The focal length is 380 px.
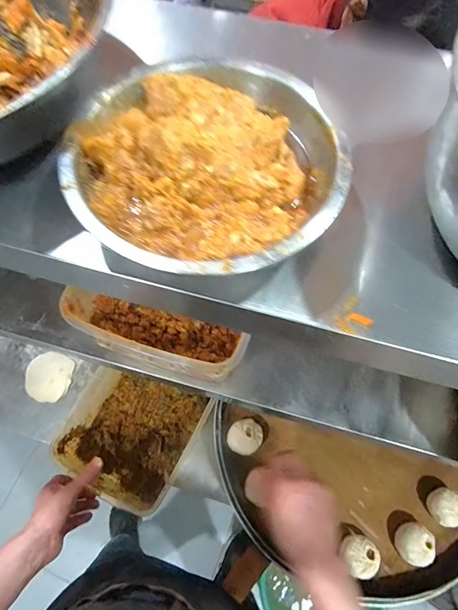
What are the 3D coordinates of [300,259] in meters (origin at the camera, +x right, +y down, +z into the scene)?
(0.046, -0.030, 0.245)

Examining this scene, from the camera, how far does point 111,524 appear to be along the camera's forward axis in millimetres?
1190

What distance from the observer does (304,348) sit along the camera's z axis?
0.488 metres

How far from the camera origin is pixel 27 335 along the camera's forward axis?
1.649 feet

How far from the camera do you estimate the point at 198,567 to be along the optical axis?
3.910ft

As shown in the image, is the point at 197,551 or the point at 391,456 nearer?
the point at 391,456

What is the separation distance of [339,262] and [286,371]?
0.644 feet

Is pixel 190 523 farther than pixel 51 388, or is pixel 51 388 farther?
pixel 190 523

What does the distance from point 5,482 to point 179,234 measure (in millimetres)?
1452

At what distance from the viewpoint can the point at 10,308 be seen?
51.0cm

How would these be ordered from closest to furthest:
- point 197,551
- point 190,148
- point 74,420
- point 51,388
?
1. point 190,148
2. point 74,420
3. point 51,388
4. point 197,551

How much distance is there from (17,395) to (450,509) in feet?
2.543

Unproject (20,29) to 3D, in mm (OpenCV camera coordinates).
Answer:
(-136, -179, 246)

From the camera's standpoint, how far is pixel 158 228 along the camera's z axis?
24.1cm

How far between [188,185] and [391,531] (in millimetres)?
630

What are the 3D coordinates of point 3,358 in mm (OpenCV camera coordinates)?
(-448, 106, 750)

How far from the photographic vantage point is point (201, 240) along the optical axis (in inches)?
9.52

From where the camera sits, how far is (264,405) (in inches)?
18.78

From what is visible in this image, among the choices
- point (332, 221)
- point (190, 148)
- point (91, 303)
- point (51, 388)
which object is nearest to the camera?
point (332, 221)

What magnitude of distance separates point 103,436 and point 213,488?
22.1 centimetres

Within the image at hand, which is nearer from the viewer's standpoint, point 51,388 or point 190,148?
point 190,148

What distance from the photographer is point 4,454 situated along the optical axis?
1333mm

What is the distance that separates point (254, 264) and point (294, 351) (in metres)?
0.312
